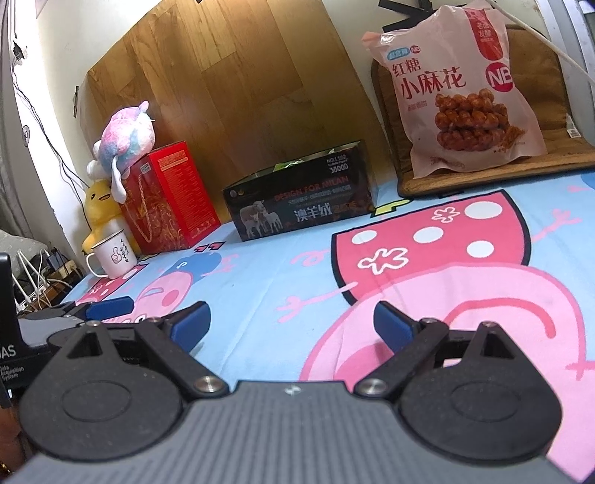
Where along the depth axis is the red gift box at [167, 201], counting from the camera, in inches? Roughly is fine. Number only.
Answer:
19
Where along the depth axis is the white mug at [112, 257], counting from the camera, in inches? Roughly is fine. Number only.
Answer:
21
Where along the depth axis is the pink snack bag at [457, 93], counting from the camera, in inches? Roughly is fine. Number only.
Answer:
11
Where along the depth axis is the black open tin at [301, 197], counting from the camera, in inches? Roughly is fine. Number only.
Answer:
14
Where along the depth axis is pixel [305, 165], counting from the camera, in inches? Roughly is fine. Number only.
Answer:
14
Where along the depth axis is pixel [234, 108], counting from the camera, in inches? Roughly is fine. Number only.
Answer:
19
